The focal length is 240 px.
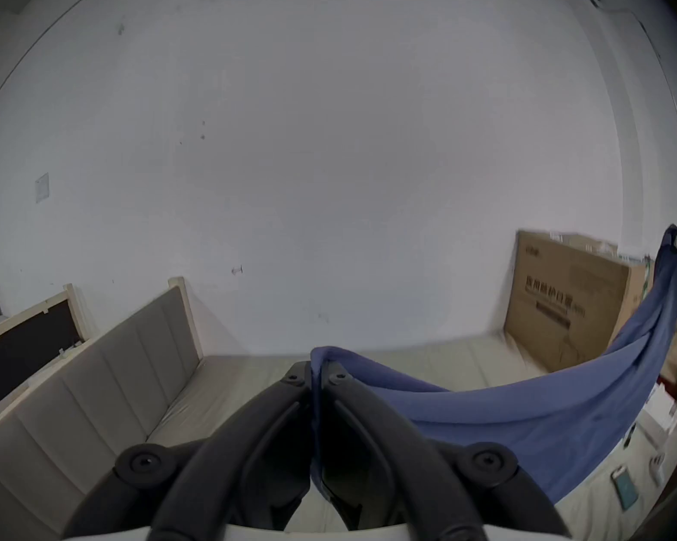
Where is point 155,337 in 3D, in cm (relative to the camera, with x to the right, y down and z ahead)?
(-61.6, 23.7, 66.0)

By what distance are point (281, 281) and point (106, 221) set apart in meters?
0.93

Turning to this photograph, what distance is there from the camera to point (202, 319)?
0.96m

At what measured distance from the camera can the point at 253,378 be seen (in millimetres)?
862

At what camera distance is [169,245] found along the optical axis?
2.818 ft

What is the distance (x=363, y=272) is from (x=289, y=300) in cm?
31.5

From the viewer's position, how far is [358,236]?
0.92m

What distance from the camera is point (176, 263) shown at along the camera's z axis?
2.894ft

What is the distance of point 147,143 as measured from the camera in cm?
72.7

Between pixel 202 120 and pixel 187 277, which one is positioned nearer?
pixel 202 120

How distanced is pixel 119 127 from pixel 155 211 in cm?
48.7

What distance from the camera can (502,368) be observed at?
0.81 meters

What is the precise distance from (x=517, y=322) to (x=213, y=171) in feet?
4.94

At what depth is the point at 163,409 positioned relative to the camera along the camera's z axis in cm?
61.2

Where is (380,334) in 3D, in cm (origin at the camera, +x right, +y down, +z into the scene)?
(18.6, 27.6, 103.5)

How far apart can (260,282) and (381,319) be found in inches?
20.54

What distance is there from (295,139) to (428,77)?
2.028 feet

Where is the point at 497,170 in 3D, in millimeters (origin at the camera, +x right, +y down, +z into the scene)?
(709, -427, 880)

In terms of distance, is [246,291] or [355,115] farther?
[246,291]

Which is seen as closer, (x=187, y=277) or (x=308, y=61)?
(x=308, y=61)

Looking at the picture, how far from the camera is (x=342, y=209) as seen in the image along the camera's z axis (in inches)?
34.81
